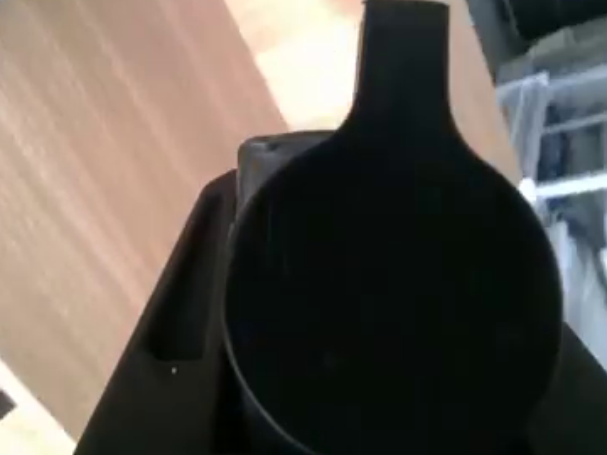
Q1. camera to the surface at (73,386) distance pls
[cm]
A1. Approximately 43.4cm

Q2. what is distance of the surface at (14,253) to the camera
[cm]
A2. Approximately 40.7cm

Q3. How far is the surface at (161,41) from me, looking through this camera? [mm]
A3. Approximately 555mm

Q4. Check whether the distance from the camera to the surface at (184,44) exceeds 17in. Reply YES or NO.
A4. YES

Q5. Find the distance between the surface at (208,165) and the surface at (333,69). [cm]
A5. Approximately 20.5cm

